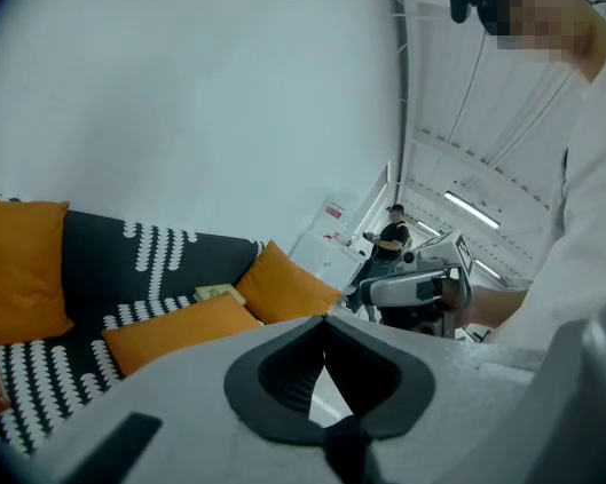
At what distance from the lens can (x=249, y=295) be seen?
92.6 centimetres

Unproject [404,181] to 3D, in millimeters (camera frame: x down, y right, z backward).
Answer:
(-1560, 2588, -3803)

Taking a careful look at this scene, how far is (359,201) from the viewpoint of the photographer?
1456mm

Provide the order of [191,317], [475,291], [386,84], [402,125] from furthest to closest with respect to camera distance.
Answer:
[402,125], [386,84], [191,317], [475,291]

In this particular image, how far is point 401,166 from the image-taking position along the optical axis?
123.51 inches

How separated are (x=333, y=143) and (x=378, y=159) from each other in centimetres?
122.9

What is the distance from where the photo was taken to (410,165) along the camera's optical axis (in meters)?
3.088

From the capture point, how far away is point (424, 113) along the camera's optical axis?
1591mm

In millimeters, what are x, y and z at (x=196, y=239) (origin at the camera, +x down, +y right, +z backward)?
(-7, -481, -731)

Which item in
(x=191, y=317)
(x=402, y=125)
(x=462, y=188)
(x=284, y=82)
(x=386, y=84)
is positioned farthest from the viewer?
(x=462, y=188)

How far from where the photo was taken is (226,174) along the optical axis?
72.9cm

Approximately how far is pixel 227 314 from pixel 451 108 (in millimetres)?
2728

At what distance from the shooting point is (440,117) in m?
1.457

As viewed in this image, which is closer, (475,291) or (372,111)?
(475,291)

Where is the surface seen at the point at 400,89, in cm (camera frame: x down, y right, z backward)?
(-182.7, 111.1, -142.6)

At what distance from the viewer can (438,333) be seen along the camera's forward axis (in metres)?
0.159

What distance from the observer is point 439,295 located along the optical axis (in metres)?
0.164

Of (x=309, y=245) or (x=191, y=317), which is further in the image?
(x=309, y=245)

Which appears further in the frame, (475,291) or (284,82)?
(284,82)

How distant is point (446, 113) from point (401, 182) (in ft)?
8.406

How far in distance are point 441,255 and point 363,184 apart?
2167 millimetres

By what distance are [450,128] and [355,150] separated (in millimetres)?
1521

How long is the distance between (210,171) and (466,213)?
16.710 ft
